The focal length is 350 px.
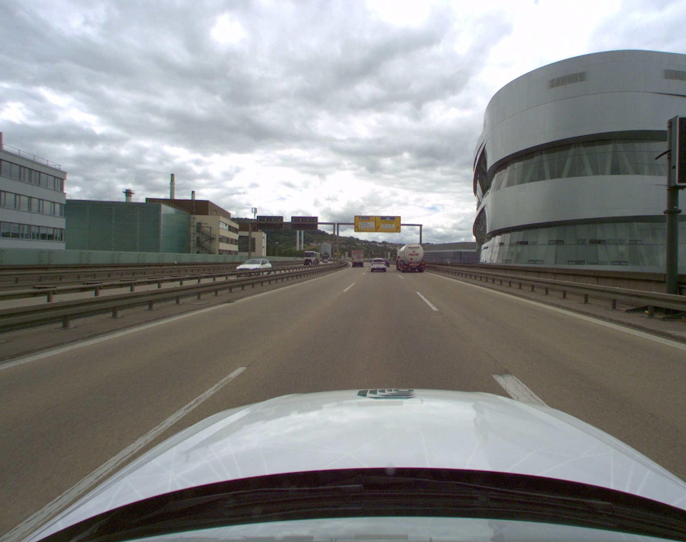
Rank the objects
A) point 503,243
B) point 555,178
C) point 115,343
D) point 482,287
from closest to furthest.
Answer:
1. point 115,343
2. point 482,287
3. point 555,178
4. point 503,243

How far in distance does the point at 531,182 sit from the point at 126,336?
67080 mm

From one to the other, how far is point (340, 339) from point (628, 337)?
18.0ft

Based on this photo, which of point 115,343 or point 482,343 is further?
point 115,343

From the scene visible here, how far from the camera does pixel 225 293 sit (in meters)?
15.8

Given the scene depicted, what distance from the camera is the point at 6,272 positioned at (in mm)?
22877

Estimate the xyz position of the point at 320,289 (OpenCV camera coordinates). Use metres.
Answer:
(-1.08, 0.95, 18.56)

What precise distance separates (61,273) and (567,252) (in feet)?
214

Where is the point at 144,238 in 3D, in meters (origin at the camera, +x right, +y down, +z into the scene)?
(-45.32, -7.70, 85.54)

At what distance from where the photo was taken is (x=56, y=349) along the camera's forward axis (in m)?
6.80

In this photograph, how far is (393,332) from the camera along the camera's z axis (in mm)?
7296

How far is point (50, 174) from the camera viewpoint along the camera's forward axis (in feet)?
176

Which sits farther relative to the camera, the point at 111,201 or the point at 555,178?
the point at 111,201

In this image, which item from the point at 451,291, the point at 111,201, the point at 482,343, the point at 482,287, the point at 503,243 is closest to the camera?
the point at 482,343

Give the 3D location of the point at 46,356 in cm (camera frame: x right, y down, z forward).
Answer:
(-488, 139, 643)

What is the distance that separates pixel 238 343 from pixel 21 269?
24.5m

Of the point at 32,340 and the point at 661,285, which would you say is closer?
the point at 32,340

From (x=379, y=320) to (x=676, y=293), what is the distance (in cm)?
737

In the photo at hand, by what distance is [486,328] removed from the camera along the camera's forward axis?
286 inches

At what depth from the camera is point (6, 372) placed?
558 cm

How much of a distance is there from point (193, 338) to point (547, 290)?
13.6 m

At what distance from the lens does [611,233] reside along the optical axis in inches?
2107

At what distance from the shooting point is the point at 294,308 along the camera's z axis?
453 inches
